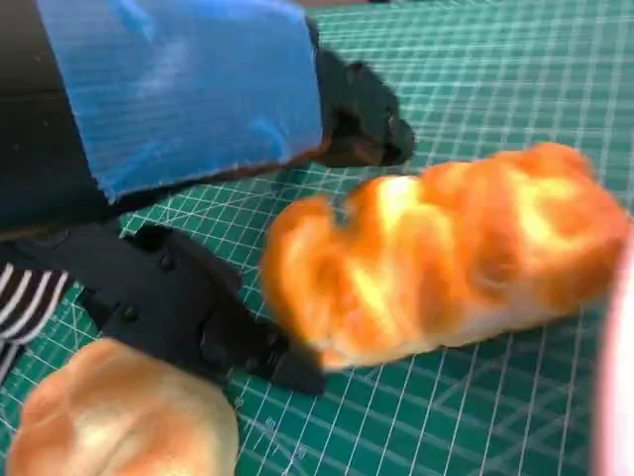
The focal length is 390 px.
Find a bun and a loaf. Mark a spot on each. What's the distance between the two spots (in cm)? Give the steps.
Bun: pixel (120, 416), depth ≈ 11.4 cm
Loaf: pixel (445, 253), depth ≈ 10.4 cm
Gap in the image plane ≈ 10.5 cm
Depth gap = 11.4 − 10.4 = 1.0 cm
Straight-line distance = √(gap in the image plane² + depth gap²) = √(10.5² + 1.0²) = 10.5 cm
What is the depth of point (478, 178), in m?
0.10
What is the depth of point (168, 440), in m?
0.11
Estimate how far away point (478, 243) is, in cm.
10.0
